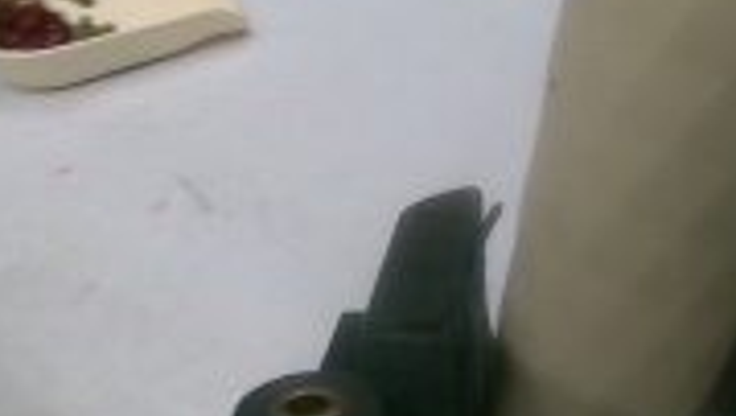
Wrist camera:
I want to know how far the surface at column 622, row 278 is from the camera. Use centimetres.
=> Roughly 7.3 centimetres from the viewpoint.
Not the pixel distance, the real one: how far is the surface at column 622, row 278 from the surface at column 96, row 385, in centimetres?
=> 22.6 centimetres or so.
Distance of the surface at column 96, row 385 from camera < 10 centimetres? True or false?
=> False
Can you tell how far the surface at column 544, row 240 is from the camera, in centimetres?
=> 7.7 centimetres.
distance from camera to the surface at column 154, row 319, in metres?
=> Roughly 0.285 metres from the viewpoint.
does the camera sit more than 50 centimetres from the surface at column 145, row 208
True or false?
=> False
